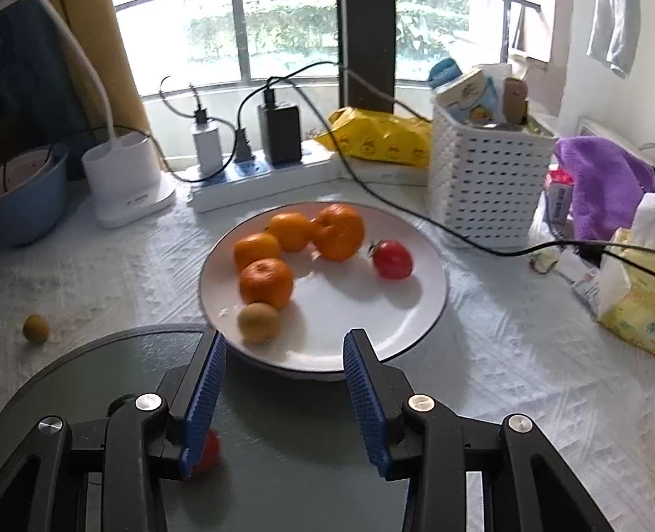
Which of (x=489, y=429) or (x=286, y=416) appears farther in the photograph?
(x=286, y=416)

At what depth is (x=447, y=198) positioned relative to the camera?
0.28m

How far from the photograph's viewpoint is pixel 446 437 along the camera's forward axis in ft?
0.23

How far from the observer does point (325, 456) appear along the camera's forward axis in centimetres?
16.9

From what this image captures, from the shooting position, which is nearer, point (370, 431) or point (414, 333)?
point (370, 431)

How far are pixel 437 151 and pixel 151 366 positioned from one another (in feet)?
0.98

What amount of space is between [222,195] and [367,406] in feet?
1.01

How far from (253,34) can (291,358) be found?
1810 millimetres

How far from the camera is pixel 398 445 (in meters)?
0.07

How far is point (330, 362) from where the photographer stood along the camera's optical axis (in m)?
0.20

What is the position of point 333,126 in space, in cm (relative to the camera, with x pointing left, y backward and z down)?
(-1.0, -38.8, -16.7)

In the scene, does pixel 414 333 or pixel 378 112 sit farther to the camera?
pixel 378 112

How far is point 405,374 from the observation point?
210mm

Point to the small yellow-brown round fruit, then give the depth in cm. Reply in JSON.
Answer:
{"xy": [35, 328], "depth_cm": 20.0}

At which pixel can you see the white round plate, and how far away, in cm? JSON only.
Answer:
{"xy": [422, 307], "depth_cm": 22.9}

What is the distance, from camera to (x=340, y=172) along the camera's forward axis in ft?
1.28

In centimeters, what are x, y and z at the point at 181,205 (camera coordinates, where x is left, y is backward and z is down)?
(16.5, -35.8, -6.8)

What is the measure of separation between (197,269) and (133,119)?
234mm

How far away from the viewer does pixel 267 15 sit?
1.40 meters
